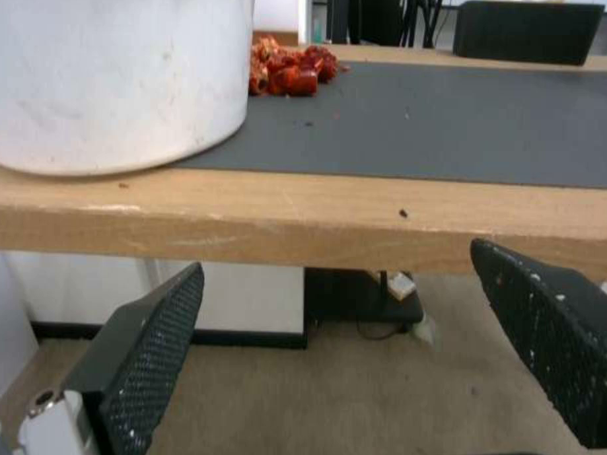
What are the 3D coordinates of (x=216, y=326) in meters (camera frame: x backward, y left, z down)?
(-1.113, 0.299, 0.258)

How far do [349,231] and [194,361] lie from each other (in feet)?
3.44

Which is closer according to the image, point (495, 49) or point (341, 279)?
point (495, 49)

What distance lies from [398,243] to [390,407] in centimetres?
92.9

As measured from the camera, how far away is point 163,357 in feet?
0.29

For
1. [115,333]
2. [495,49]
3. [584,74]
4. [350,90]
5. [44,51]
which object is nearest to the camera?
[115,333]

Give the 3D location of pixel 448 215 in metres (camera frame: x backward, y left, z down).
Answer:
(-0.173, -0.079, -0.005)

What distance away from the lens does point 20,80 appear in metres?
0.16

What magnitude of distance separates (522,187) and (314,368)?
0.95 m

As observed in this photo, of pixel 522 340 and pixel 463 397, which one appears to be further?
pixel 463 397

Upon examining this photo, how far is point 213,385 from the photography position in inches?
39.94

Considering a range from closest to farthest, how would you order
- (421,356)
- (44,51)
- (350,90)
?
(44,51)
(350,90)
(421,356)

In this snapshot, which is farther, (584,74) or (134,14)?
(584,74)

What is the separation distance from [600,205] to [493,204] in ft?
0.21

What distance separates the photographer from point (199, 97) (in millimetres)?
205

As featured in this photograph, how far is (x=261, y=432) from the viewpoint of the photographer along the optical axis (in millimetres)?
912

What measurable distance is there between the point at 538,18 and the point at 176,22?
0.69 meters

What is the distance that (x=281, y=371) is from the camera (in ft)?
3.47

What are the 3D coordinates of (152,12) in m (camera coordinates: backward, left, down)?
(-0.165, 0.078, -0.083)

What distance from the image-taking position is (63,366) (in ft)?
3.60

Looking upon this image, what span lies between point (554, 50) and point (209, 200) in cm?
72.2

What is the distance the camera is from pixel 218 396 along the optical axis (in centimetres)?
98.9

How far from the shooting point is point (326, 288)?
1.25 metres
